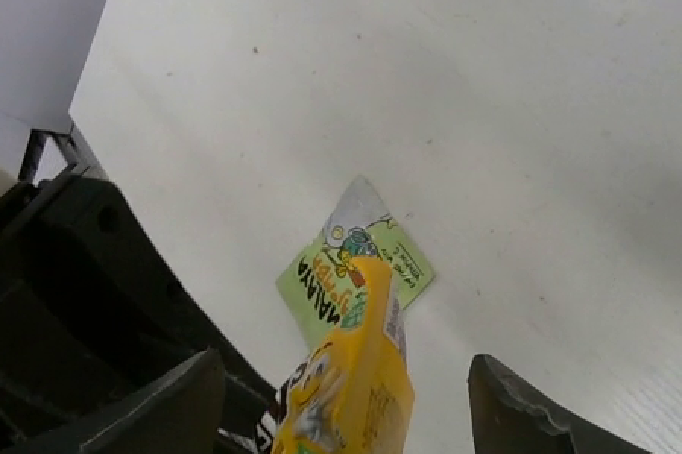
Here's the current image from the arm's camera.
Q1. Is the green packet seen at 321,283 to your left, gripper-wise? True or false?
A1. true

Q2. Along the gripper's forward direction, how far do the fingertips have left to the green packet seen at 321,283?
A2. That'd be 7 inches.

